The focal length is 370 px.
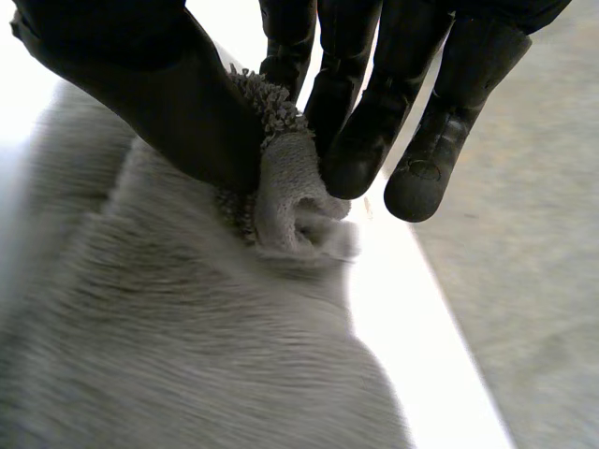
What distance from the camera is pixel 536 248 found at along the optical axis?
56.3cm

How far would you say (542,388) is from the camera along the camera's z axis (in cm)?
50.5

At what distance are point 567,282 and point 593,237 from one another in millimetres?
76

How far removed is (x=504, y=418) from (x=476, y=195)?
351 mm

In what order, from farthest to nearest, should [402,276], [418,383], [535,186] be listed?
[535,186]
[402,276]
[418,383]

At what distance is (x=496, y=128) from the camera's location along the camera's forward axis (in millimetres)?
659

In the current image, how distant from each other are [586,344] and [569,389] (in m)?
0.06

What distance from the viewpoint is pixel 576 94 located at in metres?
0.60

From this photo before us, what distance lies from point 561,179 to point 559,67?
0.21m

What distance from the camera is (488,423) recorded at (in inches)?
17.86

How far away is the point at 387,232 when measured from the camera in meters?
0.53

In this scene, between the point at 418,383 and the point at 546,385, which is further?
the point at 546,385

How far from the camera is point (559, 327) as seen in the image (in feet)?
1.69

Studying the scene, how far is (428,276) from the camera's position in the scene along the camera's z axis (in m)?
0.61

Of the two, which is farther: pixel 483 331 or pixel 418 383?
pixel 483 331

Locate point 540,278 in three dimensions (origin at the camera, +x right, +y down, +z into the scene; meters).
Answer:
(0.366, 0.085, 0.547)

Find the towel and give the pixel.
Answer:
[290,187]

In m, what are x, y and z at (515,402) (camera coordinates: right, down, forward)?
(0.311, 0.258, 0.519)
